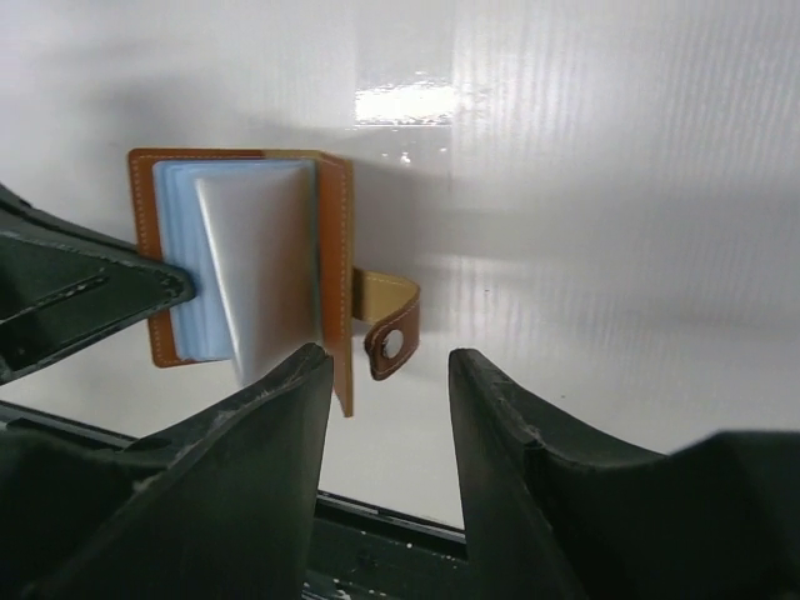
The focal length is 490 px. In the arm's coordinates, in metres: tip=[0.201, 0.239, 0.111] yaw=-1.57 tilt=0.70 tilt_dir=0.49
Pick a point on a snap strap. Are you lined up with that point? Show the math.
Snap strap: at (389, 330)
Where the gripper would land if lowered straight down: (468, 284)
Gap right in the image ≈ -0.019 m
Gap up in the image ≈ -0.008 m
Image right, in the arm's axes = (cos(yaw), sin(yaw)) = (cos(-1.57), sin(-1.57)) = (0.001, -1.000)
Image up, in the arm's axes = (-sin(yaw), cos(yaw)) = (1.000, 0.001)
Move = gap right × image right + gap up × image up = -0.019 × (0.001, -1.000) + (-0.008) × (1.000, 0.001) = (-0.008, 0.019) m
Target = tip + move = (0.201, 0.239) + (-0.008, 0.019) = (0.193, 0.258) m
Distance to move = √((-0.008)² + 0.019²) = 0.021 m
Lined up (within 0.02 m)? 0.021 ≥ 0.02, so no
